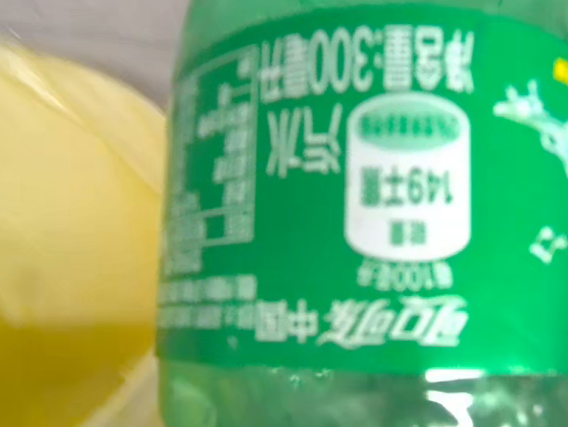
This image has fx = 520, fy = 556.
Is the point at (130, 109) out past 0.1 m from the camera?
Yes.

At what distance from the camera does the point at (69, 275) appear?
0.434 m.

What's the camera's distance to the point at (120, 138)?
0.332 m.

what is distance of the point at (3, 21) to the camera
0.503 m.

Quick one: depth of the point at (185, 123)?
0.072 m.

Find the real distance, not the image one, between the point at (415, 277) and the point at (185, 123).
0.037 m.

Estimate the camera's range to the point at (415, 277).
0.048 m.

